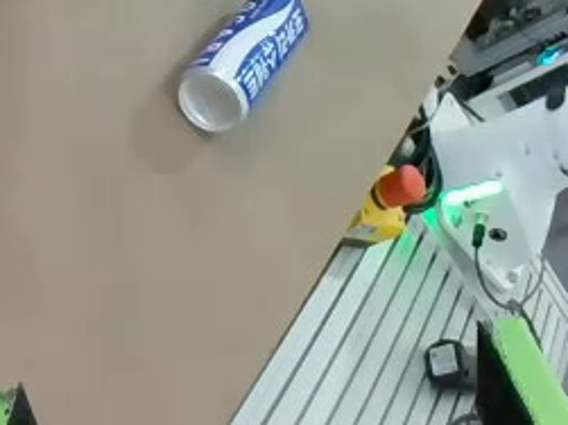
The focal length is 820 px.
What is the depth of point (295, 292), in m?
0.56
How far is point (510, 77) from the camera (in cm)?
237.8
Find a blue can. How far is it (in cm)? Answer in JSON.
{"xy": [220, 89], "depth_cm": 54.2}
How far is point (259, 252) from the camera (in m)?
0.55
